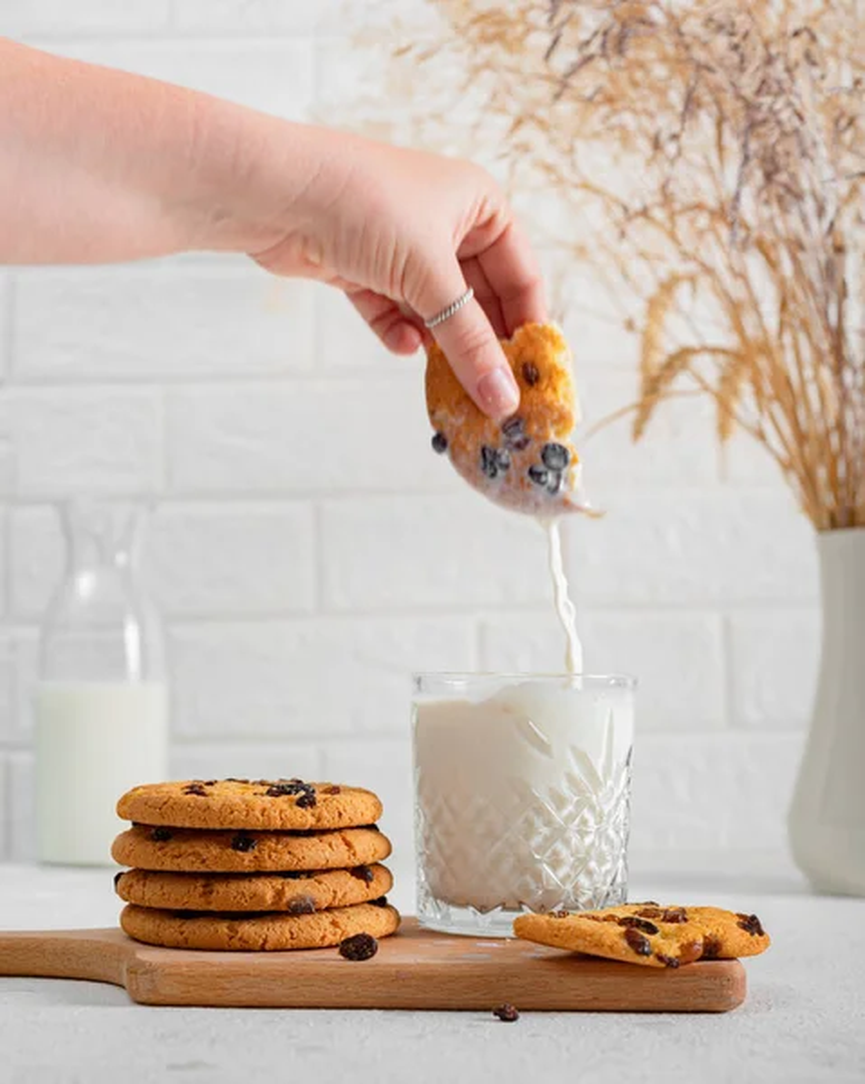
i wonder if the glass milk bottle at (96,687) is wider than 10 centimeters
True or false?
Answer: false
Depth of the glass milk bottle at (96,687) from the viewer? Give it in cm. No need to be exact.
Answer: 116 centimeters
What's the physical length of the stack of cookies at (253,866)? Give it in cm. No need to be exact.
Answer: 9 centimeters
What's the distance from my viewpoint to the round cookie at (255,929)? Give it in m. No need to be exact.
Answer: 0.76 meters
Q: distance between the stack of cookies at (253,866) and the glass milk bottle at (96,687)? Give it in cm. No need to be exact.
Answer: 41 centimeters
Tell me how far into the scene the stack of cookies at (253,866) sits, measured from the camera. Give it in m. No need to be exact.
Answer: 0.76 meters
